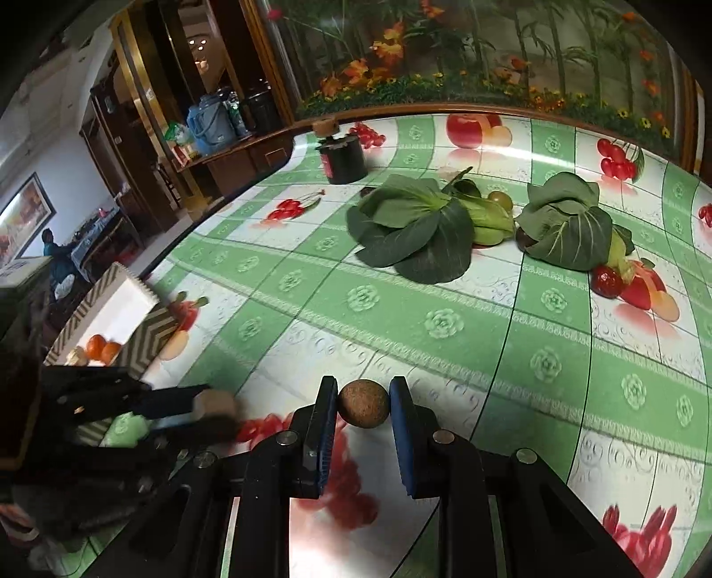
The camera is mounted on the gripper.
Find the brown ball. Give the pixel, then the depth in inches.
(363, 403), 4.3 inches
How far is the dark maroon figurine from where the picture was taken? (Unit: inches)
I can't answer that: there isn't a dark maroon figurine in the photo.
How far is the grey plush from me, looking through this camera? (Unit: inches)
I can't find the grey plush in this picture.
